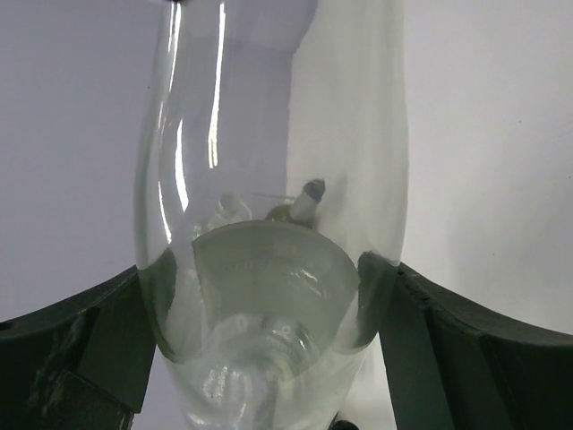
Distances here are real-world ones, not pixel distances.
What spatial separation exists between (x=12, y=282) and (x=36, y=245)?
0.219 ft

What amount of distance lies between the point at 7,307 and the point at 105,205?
0.218m

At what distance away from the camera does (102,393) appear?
0.292 feet

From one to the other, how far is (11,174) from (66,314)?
0.669m

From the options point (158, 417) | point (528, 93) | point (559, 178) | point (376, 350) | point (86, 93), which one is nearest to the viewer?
point (559, 178)

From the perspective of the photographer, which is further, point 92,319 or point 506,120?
point 506,120

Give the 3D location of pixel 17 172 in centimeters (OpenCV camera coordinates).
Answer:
(-46.8, -8.1, 59.7)

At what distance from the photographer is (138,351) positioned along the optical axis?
4.34 inches

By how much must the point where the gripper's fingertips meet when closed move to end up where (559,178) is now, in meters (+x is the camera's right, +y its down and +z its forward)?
(0.156, -0.041, 0.043)

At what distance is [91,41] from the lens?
671 mm

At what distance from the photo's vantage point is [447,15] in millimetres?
303

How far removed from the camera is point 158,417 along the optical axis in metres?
0.596

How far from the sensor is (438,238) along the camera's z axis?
280mm

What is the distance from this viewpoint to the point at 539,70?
21.1cm

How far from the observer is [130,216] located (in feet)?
2.074

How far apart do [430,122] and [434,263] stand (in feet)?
0.409

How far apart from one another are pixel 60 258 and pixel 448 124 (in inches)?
24.50

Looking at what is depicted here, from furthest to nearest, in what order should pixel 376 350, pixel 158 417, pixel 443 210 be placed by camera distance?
pixel 158 417 > pixel 376 350 > pixel 443 210

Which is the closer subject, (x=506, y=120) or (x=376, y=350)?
(x=506, y=120)

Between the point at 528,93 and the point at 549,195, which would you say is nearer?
the point at 549,195

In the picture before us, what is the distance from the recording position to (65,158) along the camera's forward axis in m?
0.622

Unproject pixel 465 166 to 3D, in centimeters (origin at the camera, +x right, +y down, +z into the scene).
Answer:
(13.2, -4.0, 26.1)

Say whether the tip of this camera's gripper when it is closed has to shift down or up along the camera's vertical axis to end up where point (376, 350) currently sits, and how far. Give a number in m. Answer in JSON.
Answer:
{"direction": "down", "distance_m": 0.111}

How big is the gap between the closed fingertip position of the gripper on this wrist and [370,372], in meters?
0.256

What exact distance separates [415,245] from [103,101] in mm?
631

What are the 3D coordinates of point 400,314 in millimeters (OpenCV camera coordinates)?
(35, 30, 109)

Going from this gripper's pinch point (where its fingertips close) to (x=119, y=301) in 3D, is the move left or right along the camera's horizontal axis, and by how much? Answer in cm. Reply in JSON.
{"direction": "left", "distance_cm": 4.1}
